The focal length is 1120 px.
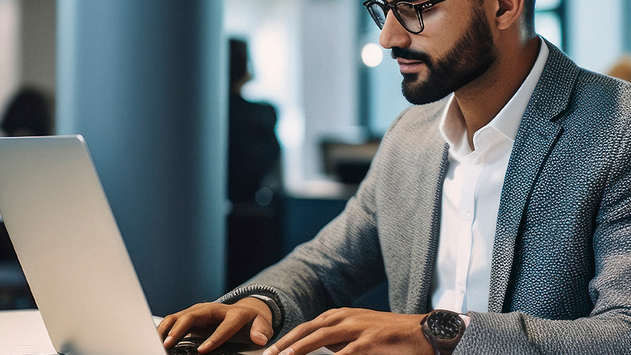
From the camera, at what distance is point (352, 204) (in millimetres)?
2008

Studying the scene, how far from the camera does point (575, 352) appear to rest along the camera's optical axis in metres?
1.34

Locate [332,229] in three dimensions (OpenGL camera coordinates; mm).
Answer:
(31, -90, -1981)

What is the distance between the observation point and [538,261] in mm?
1616

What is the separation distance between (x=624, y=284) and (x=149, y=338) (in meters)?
0.65

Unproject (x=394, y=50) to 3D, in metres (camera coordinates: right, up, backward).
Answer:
(0.13, 0.20, -1.79)

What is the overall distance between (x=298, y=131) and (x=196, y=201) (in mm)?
8293

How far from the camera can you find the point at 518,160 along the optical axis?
5.45ft

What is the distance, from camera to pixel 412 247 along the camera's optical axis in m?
1.82

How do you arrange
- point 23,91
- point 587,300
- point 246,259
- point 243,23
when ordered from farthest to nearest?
1. point 243,23
2. point 23,91
3. point 246,259
4. point 587,300

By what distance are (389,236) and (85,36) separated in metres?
1.08

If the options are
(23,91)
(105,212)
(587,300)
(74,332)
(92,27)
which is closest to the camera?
(105,212)

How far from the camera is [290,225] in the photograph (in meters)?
5.73

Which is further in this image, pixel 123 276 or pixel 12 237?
pixel 12 237

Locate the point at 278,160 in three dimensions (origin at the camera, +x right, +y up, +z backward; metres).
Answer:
(-0.16, 0.08, -4.96)

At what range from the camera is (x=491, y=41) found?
177 centimetres

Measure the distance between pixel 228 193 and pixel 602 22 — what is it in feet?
15.6

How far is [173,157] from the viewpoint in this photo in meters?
2.66

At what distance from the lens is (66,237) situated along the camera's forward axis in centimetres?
123

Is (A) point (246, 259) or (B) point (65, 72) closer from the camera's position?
(B) point (65, 72)

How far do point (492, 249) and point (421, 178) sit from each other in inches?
8.2

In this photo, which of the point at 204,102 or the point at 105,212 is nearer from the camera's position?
the point at 105,212

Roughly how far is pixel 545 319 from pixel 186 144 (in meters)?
1.38
